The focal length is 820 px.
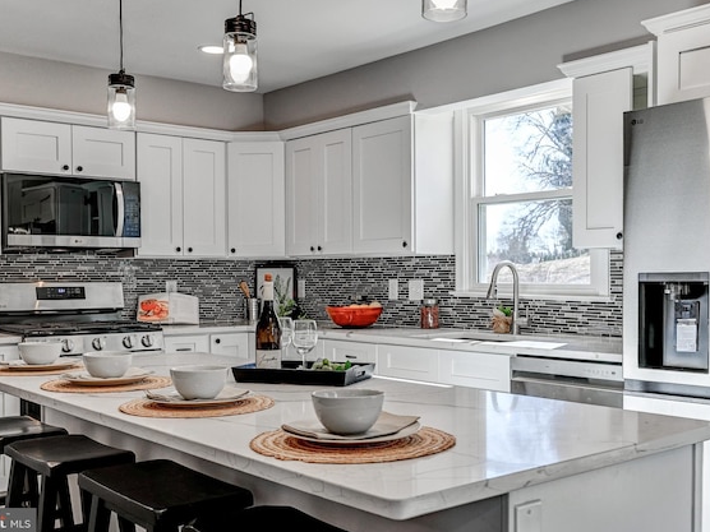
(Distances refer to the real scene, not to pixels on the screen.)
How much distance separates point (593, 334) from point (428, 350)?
0.84 m

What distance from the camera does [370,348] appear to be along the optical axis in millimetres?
4634

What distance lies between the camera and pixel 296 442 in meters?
1.61

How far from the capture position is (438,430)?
5.67 ft

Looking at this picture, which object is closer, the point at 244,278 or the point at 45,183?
the point at 45,183

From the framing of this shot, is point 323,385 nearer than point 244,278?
Yes

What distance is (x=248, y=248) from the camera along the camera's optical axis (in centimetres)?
574

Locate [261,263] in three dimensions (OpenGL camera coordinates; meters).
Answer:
(-0.70, 0.02, -6.15)

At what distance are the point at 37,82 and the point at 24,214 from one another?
901 mm

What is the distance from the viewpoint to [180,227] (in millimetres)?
5517

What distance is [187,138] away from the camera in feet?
18.2

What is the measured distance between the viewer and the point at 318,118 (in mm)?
5689

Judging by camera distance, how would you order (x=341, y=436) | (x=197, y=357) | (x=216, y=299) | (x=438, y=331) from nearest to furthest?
(x=341, y=436), (x=197, y=357), (x=438, y=331), (x=216, y=299)

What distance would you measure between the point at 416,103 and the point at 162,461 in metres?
3.20

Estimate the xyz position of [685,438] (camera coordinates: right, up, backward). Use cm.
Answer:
(72, -38, -178)

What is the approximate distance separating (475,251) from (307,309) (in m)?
1.59

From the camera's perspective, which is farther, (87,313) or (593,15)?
(87,313)

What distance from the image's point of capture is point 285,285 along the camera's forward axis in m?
6.05

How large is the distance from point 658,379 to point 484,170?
208 cm

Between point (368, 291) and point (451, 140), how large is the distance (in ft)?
3.92

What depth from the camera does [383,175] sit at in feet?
16.3

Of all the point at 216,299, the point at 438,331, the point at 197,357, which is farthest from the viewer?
the point at 216,299

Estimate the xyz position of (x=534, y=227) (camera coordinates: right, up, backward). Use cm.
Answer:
(101, 21, -459)
